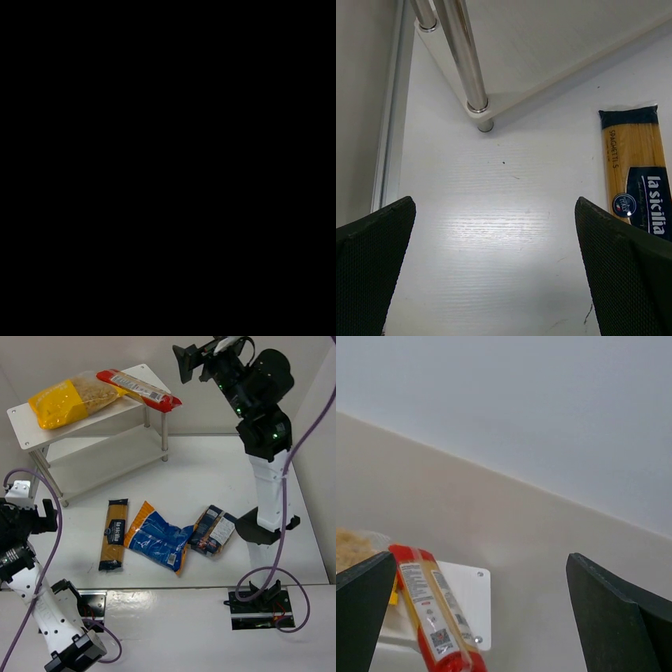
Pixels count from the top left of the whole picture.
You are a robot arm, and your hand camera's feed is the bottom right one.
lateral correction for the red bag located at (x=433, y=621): 7.7 cm to the left
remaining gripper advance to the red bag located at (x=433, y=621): 8.9 cm
